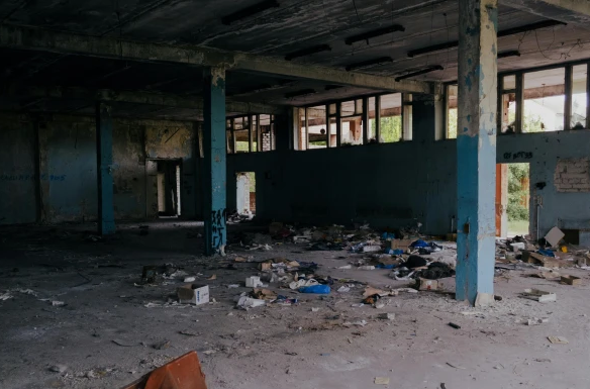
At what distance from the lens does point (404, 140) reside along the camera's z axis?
50.2ft

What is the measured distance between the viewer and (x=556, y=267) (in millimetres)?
9405

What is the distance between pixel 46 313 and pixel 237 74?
8553 mm

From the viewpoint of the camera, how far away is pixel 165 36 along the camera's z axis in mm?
10259

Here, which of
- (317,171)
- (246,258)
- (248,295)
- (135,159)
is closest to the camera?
(248,295)

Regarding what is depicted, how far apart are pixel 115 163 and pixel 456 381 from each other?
19.7m

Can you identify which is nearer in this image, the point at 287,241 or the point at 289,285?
the point at 289,285

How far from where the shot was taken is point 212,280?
8484 mm

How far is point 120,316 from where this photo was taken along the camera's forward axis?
628cm

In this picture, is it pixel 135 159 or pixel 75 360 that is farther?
pixel 135 159

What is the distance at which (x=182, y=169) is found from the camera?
76.5ft

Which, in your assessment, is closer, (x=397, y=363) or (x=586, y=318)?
(x=397, y=363)

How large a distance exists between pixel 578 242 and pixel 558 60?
4.19 m

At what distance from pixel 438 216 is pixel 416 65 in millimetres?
4382

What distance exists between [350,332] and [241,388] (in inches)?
68.5

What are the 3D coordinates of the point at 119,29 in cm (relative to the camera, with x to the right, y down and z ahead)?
(-328, -308, 973)

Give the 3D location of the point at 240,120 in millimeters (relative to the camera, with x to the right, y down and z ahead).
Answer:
(-2299, -3141, 22045)

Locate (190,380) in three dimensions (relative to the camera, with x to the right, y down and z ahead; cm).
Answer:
(-60, 107, 297)

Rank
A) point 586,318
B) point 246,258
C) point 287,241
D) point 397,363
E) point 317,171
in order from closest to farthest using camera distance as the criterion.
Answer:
1. point 397,363
2. point 586,318
3. point 246,258
4. point 287,241
5. point 317,171

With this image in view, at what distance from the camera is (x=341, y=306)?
21.7ft

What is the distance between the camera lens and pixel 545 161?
478 inches

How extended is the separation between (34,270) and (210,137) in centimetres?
430

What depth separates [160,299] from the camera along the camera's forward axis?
717cm
